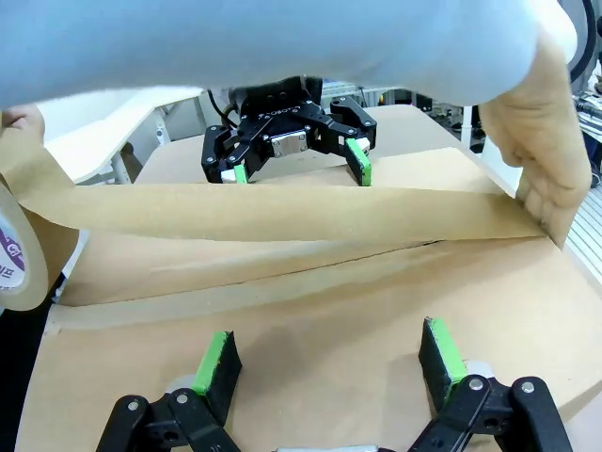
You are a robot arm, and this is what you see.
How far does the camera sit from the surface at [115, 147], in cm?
Approx. 81.5 cm

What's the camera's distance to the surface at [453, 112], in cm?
Approx. 282.2 cm

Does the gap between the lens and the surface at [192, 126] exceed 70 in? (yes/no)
Yes

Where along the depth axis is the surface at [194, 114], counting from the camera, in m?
Approx. 2.746 m

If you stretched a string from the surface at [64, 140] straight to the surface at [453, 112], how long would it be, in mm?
Approx. 3017 mm

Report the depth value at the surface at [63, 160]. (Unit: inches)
Approx. 33.0 in

